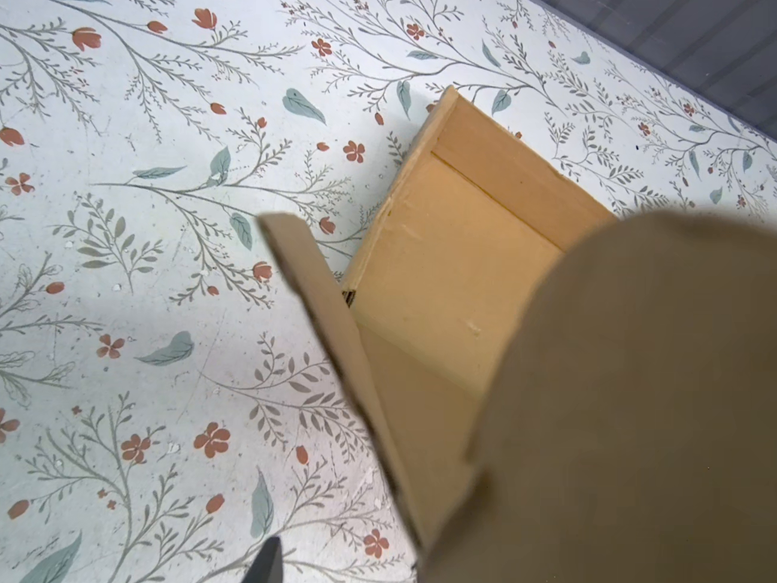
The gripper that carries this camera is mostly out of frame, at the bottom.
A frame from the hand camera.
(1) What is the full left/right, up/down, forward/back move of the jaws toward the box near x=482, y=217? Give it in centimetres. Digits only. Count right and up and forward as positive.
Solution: (10.4, 2.2, 24.4)
